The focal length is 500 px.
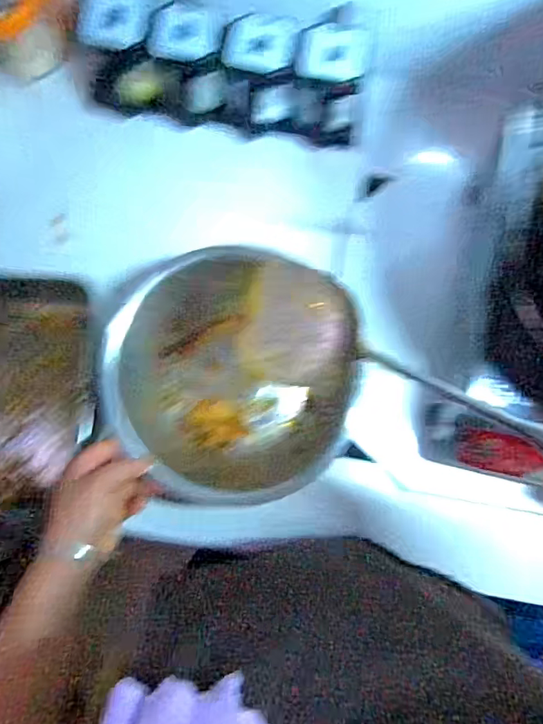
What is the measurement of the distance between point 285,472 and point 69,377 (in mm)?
286

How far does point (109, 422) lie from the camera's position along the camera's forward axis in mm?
496

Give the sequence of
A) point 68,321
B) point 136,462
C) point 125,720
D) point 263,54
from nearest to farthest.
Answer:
point 125,720, point 136,462, point 263,54, point 68,321

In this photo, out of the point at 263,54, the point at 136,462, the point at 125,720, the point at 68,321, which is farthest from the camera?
the point at 68,321

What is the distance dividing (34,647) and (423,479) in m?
0.414

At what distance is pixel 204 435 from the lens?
54.8 cm

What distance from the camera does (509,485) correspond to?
0.553m

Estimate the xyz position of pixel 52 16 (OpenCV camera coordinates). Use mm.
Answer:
(-269, -425, 618)

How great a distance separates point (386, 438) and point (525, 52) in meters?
0.439

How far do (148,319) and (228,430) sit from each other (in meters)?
0.148

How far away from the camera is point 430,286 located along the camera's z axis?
2.084 feet

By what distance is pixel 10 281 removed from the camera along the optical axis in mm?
585

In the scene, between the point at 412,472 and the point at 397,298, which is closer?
the point at 412,472

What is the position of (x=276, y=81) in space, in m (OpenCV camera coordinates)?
(0.006, -0.321, 0.574)

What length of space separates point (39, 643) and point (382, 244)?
553mm

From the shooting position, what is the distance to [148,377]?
1.716 ft

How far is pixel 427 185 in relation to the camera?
612 mm

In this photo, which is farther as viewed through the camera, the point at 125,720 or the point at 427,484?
the point at 427,484

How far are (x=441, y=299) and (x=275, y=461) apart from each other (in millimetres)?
286

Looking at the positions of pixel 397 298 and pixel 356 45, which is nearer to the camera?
pixel 356 45

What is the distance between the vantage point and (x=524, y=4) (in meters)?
0.510

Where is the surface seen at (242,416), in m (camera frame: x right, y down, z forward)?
(-0.033, 0.062, 0.564)

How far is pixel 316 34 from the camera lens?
1.814 feet
